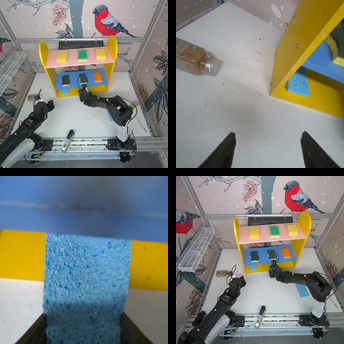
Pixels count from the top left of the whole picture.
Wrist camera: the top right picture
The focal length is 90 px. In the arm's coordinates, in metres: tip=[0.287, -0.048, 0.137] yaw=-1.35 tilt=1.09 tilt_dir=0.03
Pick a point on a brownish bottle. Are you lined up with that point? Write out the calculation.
Brownish bottle: at (182, 55)
Going straight down, the gripper lands at: (245, 143)
Error right in the image ~ -0.153 m
Error up in the image ~ 0.138 m
Image right, in the arm's axes = (cos(yaw), sin(yaw)) = (cos(-1.35), sin(-1.35)) = (0.219, -0.976)
Image up, in the arm's axes = (-sin(yaw), cos(yaw)) = (0.976, 0.219)
Move = error right * image right + error up * image up = -0.153 * (0.219, -0.976) + 0.138 * (0.976, 0.219) = (0.101, 0.180) m
Goal = tip + move = (0.287, -0.048) + (0.101, 0.180) = (0.388, 0.132) m
Distance to move = sqrt(0.101**2 + 0.180**2) = 0.206 m
Lined up (within 0.02 m)? 0.206 >= 0.02, so no
